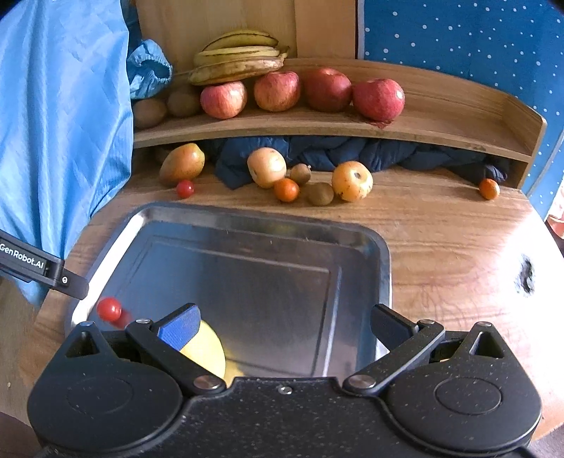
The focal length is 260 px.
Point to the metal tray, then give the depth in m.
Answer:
(382, 254), 0.235 m

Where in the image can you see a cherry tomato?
(109, 309)

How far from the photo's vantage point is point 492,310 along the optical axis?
19.4 cm

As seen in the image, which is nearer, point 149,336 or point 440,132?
point 149,336

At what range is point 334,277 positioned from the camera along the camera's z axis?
9.37 inches

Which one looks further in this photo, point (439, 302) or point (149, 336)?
point (439, 302)

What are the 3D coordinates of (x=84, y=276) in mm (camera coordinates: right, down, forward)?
(-245, 41, 253)

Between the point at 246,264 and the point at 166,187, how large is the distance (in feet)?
0.653

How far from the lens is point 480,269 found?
22.6cm

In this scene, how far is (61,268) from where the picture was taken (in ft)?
0.495

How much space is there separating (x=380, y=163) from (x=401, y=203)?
0.236 feet

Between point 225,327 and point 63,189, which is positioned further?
point 63,189

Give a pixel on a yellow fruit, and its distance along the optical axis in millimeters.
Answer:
(206, 349), 155 millimeters

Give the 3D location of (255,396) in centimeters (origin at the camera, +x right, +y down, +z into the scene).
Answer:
(-0.7, 3.5, 5.2)

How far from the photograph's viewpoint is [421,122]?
0.311 m

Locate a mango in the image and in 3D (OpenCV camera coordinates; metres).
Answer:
(183,163), at (-0.136, -0.106, 0.323)

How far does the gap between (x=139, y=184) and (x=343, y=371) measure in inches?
15.20

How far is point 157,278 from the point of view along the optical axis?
248 millimetres

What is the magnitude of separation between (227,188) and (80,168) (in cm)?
22.1

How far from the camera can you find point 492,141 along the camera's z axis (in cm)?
28.5

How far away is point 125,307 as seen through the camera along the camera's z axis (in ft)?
0.741
